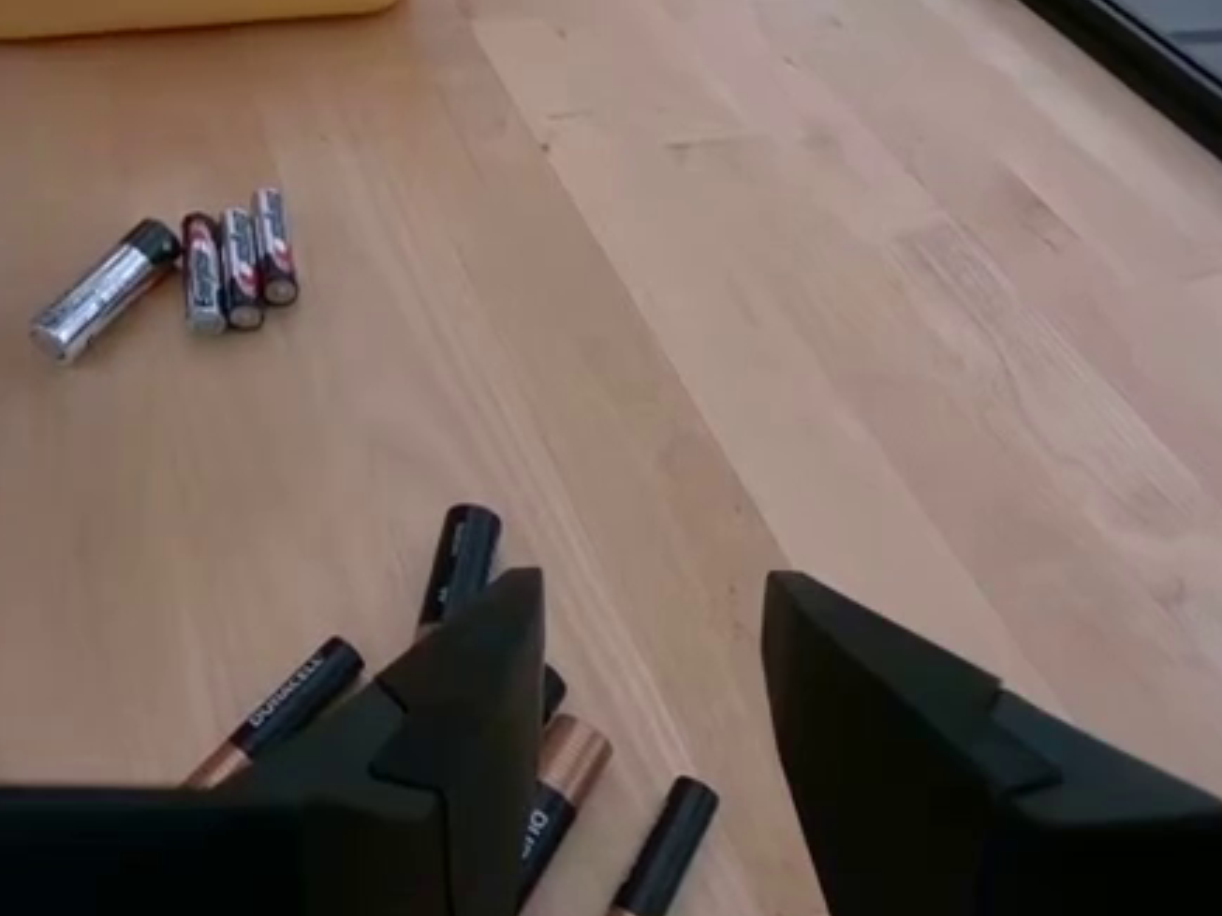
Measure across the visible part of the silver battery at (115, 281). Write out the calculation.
True size ≈ 4.8 cm
Endpoints: (46, 346), (169, 231)
Size in pixels = √((169 − 46)² + (346 − 231)²) = 168 px
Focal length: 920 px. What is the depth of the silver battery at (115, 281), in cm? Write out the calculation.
Distance = focal length × true size ÷ size in pixels = 920 × 4.8 ÷ 168 = 26.3 cm
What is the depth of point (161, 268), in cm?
25.9
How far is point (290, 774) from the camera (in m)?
0.06
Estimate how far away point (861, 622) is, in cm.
9.0
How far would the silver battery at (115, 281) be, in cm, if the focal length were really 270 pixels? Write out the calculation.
Distance = focal length × true size ÷ size in pixels = 270 × 4.8 ÷ 168 = 7.7 cm
